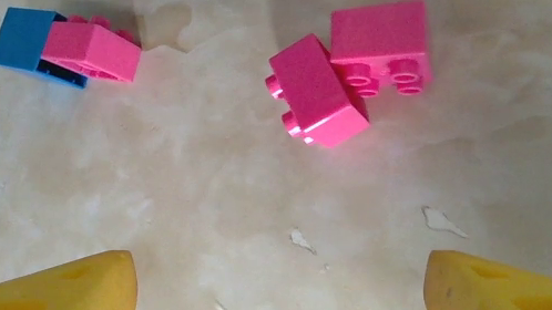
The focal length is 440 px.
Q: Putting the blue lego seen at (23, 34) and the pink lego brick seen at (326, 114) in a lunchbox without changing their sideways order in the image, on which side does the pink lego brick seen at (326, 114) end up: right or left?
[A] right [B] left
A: A
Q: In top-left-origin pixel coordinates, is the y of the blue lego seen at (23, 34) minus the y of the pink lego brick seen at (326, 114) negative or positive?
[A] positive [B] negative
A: B
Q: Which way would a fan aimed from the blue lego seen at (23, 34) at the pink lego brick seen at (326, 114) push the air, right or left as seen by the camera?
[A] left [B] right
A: B
